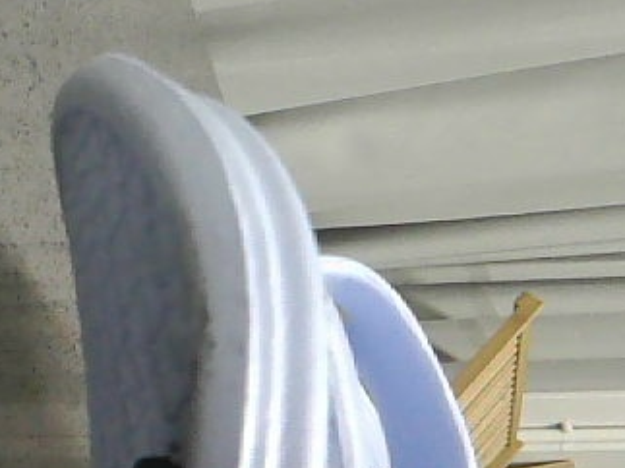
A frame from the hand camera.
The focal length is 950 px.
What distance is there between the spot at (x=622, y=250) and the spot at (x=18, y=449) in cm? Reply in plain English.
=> The spot at (x=622, y=250) and the spot at (x=18, y=449) are 78.2 cm apart.
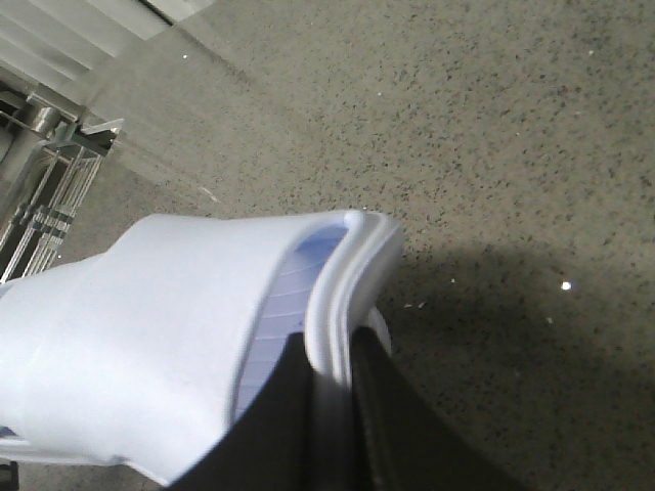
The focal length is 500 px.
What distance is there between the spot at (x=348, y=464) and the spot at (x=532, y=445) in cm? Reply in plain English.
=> The spot at (x=348, y=464) and the spot at (x=532, y=445) are 13.8 cm apart.
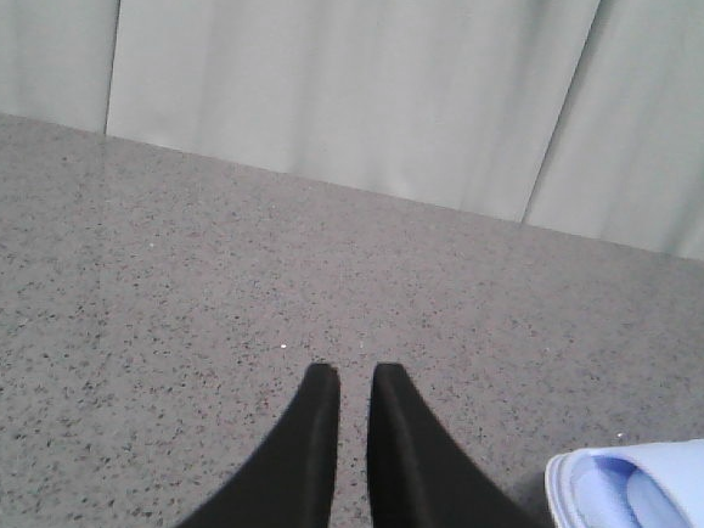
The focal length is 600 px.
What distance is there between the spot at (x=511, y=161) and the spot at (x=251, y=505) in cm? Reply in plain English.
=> The spot at (x=511, y=161) and the spot at (x=251, y=505) are 59.7 cm apart.
